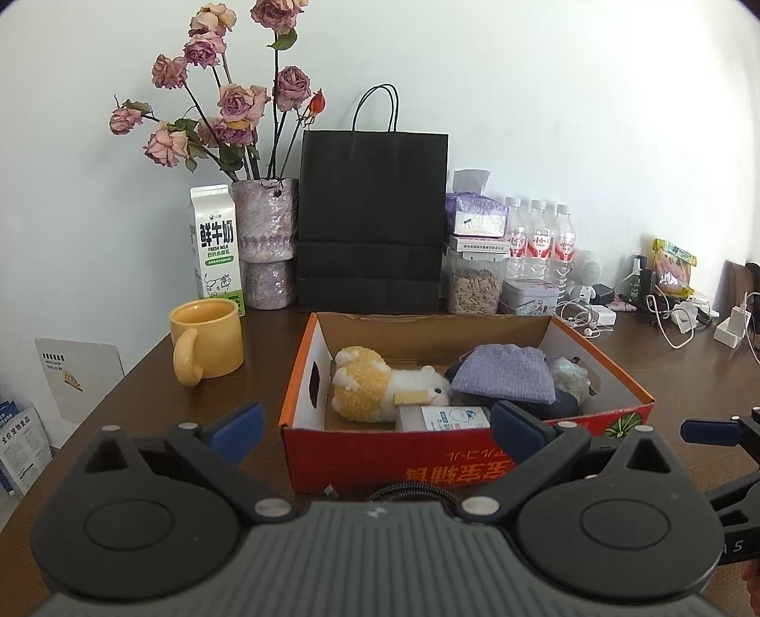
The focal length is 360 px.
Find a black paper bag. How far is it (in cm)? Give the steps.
Location: (373, 218)
Edge pixels: (299, 195), (444, 201)
Apparent size = sqrt((444 - 299)^2 + (201 - 195)^2) = 145 px
Physical size: about 24.8 cm
Depth = focal length * physical size / apparent size = 360 * 24.8 / 145 = 61.6 cm
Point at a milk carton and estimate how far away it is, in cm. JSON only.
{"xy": [216, 247], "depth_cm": 54.2}
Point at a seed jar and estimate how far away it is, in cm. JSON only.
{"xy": [475, 285], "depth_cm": 63.0}
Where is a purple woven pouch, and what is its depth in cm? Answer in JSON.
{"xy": [506, 375], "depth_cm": 33.6}
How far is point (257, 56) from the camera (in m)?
0.561
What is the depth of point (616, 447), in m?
0.078
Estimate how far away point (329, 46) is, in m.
0.565
